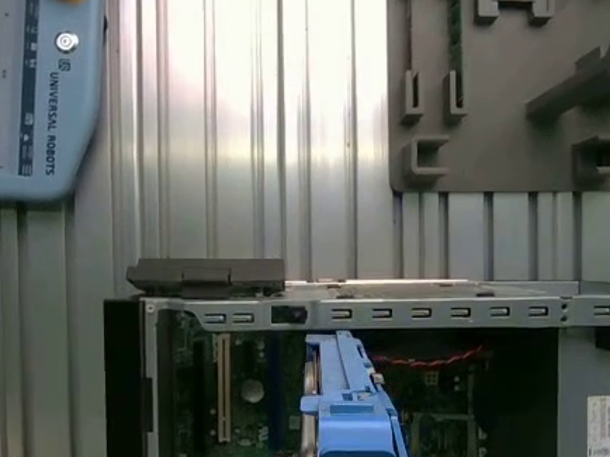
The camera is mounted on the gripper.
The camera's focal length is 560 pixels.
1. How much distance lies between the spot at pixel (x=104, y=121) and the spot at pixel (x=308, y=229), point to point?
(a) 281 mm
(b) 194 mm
(b)
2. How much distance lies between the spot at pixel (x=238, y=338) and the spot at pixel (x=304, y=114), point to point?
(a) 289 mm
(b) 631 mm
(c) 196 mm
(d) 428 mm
(c)
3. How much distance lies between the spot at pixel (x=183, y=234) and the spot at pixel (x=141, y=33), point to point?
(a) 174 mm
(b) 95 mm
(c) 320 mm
(a)
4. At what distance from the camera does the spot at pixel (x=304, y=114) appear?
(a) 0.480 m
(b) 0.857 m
(a)
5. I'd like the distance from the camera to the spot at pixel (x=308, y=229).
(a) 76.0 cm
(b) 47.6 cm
(b)
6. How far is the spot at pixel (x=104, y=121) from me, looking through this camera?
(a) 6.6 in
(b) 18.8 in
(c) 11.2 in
(b)
